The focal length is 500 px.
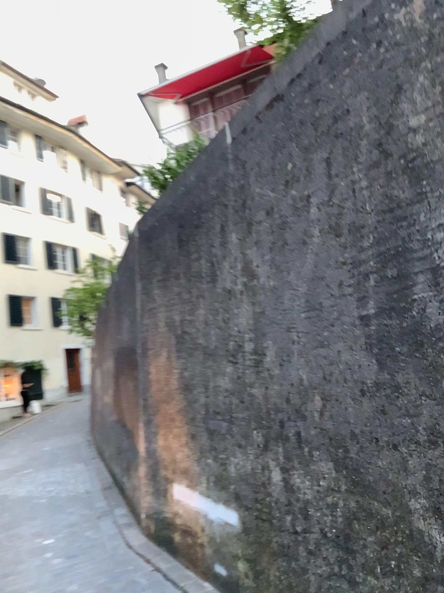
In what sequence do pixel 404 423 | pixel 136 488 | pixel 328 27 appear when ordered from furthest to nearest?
1. pixel 136 488
2. pixel 328 27
3. pixel 404 423

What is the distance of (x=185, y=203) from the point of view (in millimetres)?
3664

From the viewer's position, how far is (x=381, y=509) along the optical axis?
1.93 metres

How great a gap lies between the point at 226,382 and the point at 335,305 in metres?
1.04

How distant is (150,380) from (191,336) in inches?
33.2

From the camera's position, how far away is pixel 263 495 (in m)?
2.61

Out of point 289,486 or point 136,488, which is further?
point 136,488

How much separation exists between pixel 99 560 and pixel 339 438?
8.50 ft

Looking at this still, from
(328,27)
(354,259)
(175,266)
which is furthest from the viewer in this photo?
(175,266)

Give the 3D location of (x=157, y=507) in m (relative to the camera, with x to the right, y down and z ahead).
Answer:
(-0.49, 1.67, 3.84)

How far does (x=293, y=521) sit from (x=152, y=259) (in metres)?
2.49

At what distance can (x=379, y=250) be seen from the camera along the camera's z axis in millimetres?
2029

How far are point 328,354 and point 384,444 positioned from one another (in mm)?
463

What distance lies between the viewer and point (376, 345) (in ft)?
6.63

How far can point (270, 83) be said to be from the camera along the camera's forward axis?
2721mm

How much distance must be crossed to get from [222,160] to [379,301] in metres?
1.62

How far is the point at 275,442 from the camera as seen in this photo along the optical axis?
2547 millimetres

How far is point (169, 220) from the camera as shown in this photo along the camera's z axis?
3.93 m

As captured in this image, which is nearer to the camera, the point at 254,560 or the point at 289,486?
the point at 289,486

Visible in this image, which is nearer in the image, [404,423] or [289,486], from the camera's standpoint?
[404,423]

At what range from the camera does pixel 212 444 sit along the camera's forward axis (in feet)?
10.2

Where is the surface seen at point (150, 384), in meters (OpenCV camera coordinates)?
(-0.58, 0.77, 4.06)

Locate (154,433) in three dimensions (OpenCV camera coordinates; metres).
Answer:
(-0.52, 1.13, 3.95)
